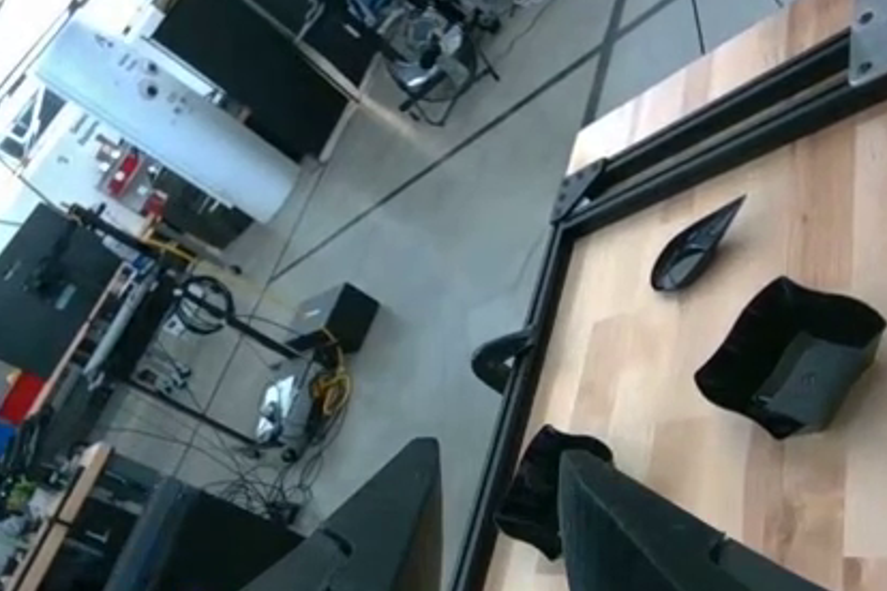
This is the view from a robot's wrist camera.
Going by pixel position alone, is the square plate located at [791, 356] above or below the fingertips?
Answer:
In the photo, the square plate located at [791, 356] is above the fingertips.
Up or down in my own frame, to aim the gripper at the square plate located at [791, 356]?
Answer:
Shift down.
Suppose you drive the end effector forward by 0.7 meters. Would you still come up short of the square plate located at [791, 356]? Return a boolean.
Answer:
false
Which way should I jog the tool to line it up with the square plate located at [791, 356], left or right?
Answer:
From what I can see, right.
